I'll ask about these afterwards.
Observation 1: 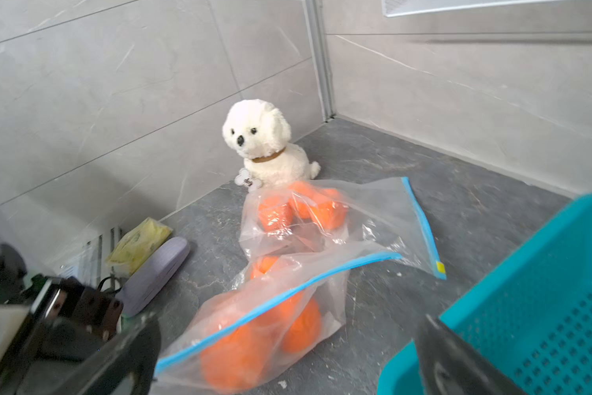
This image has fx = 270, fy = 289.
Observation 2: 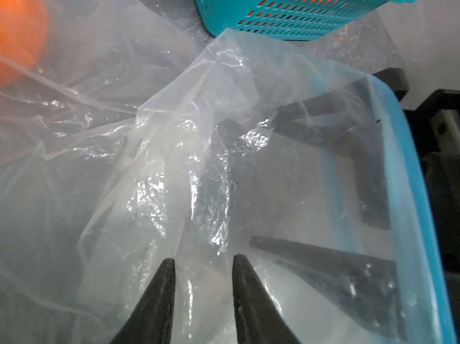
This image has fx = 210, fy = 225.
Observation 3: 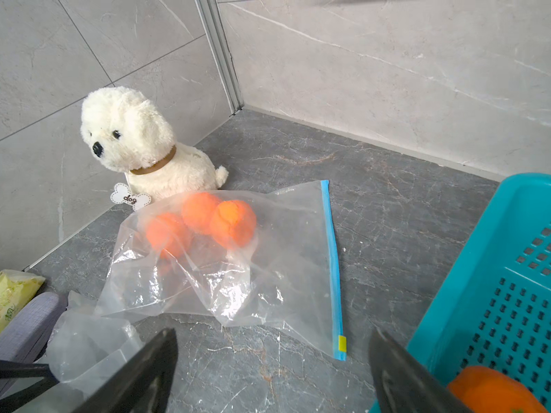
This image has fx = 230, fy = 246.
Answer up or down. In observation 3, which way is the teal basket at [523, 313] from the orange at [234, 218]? down
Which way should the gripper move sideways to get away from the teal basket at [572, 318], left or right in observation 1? left
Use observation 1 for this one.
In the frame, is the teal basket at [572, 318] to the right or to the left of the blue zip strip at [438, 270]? right
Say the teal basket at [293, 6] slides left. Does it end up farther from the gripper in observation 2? no
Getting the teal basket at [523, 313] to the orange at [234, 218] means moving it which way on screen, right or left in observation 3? left
